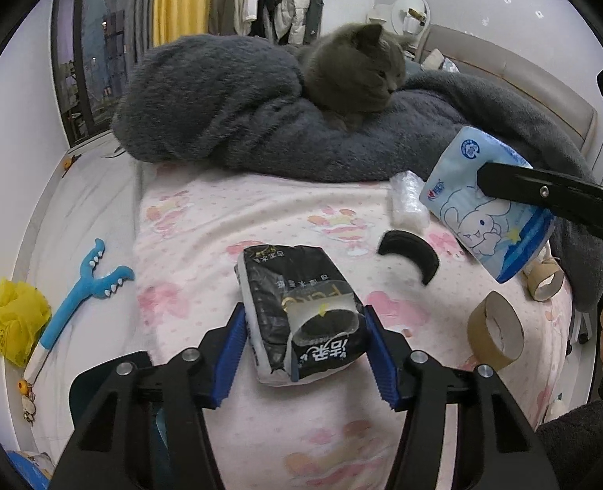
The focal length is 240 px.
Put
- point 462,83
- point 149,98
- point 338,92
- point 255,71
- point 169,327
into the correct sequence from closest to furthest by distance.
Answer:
point 169,327 → point 149,98 → point 255,71 → point 338,92 → point 462,83

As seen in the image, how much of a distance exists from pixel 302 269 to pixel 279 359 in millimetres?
52

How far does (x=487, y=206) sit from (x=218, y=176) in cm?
24.1

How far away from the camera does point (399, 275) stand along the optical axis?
16.9cm

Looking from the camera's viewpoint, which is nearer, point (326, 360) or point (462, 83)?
point (326, 360)

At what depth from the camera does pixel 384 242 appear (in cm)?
17.9

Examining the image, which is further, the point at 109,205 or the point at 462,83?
the point at 109,205

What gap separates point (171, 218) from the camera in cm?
19.4

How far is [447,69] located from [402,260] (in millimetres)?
1679

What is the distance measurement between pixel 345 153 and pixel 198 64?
0.178m

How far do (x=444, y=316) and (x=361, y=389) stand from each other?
3.21 inches

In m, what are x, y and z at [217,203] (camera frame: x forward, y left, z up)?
(0.207, 0.076, 0.037)

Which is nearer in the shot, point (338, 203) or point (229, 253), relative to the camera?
point (229, 253)

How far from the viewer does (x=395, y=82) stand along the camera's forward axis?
23.1 cm

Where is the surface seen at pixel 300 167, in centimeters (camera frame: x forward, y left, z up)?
(24.5, 0.2, 8.1)

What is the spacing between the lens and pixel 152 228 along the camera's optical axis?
19.2 cm

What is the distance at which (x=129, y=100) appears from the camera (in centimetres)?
16.3

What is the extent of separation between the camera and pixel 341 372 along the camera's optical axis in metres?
0.117

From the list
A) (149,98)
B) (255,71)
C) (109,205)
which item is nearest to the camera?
(149,98)

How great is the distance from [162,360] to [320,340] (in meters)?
0.114

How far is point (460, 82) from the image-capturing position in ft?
0.930

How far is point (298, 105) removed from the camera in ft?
0.786

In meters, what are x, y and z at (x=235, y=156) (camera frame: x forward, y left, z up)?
(0.225, 0.067, 0.089)
